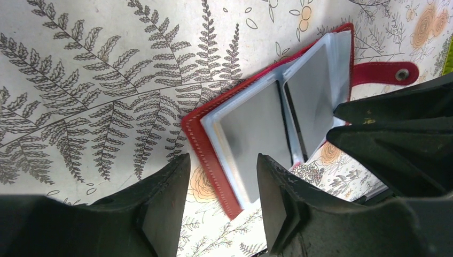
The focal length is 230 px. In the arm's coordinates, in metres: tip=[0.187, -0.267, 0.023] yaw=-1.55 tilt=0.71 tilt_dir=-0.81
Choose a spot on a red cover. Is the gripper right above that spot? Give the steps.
Red cover: pixel (375, 72)
Going straight down, the gripper lands at: (218, 154)
Offset right in the picture ~ 0.154 m
Offset up in the picture ~ 0.043 m
Picture right, in the arm's axes = (cos(yaw), sin(yaw)) = (cos(-1.55), sin(-1.55)) = (0.021, -1.000)
Picture up, in the arm's axes = (-sin(yaw), cos(yaw)) = (1.000, 0.021)
Move = offset right * picture right + offset up * picture up = 0.154 * (0.021, -1.000) + 0.043 * (1.000, 0.021) = (0.046, -0.153) m
Goal = tip + move = (0.187, -0.267) + (0.046, -0.153) = (0.233, -0.420) m
Length of the move = sqrt(0.046**2 + (-0.153)**2) = 0.160 m
Lined up (within 0.02 m)? 0.160 >= 0.02, so no
